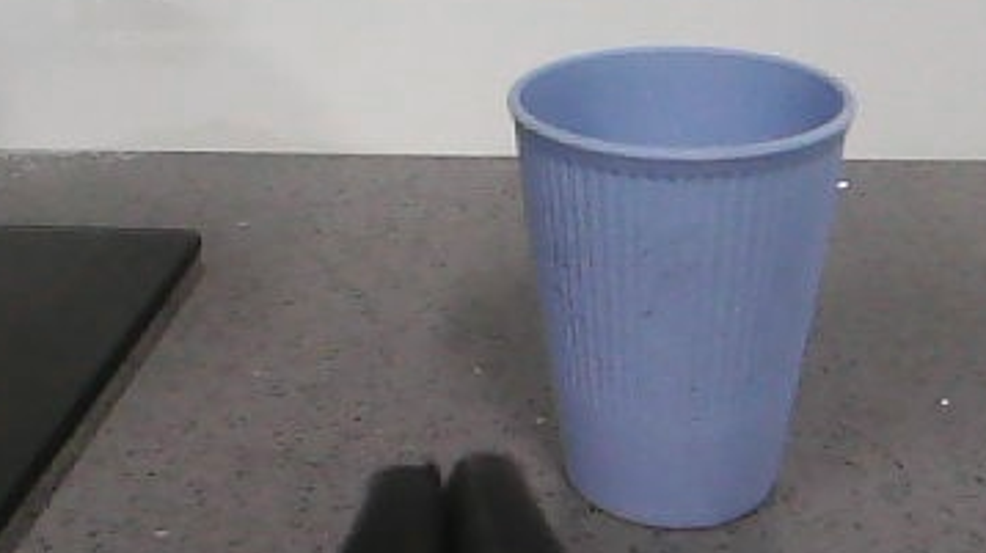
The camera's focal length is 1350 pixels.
I'd like the real length of the pale blue ribbed cup, please.
[A] 10.4 inches
[B] 4.9 inches
B
The pale blue ribbed cup width?
[A] 1.3 inches
[B] 2.6 inches
B
What's the depth to the pale blue ribbed cup?
[A] 17.6 inches
[B] 11.2 inches
B
